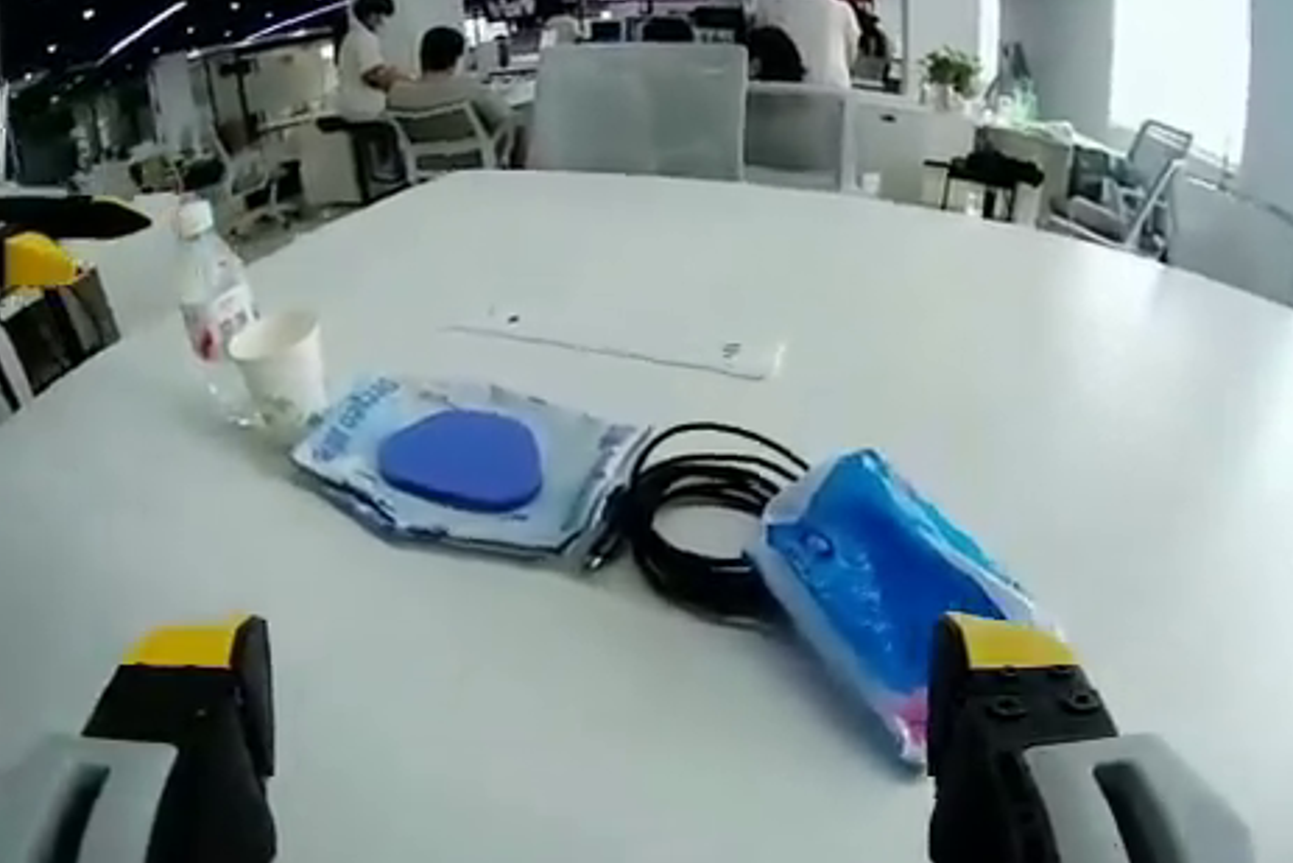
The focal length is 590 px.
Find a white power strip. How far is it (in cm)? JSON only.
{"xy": [749, 358], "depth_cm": 48.0}
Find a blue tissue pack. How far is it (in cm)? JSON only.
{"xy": [861, 559], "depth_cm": 22.8}
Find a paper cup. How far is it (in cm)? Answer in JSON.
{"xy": [277, 358], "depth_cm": 35.3}
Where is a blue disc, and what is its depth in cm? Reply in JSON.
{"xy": [470, 462], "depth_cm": 36.2}
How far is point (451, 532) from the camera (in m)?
0.316
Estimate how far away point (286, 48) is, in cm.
482.2
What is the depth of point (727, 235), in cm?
74.7
